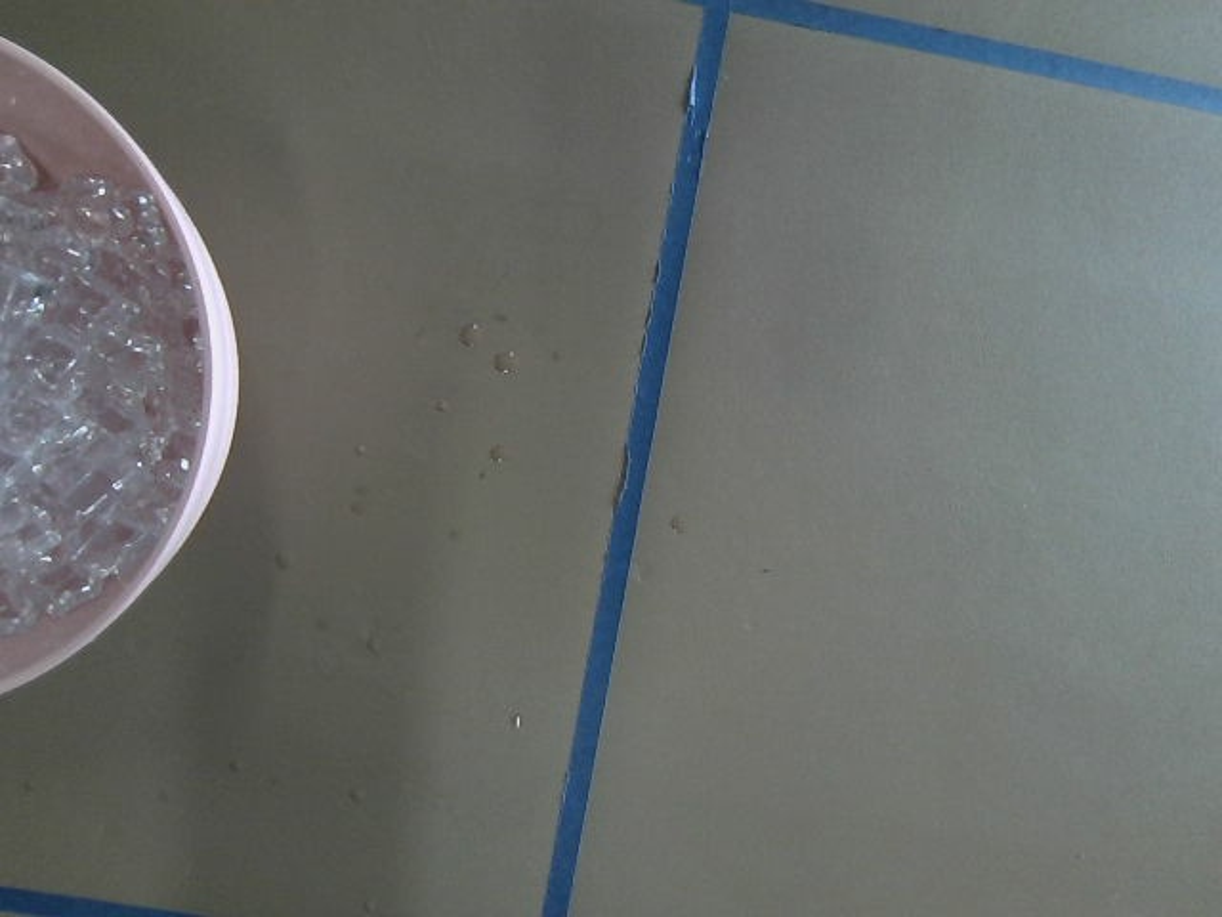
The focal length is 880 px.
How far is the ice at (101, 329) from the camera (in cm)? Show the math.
Real span ≈ 14.0 cm
Edges: (101, 178), (101, 593)
Span in pixels = 593 − 178 = 415 px
Distance = focal length × real span ÷ span in pixels = 880 × 14.0 ÷ 415 = 29.7 cm
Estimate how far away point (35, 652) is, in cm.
27.1
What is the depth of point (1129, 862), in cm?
37.2
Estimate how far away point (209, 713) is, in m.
0.349
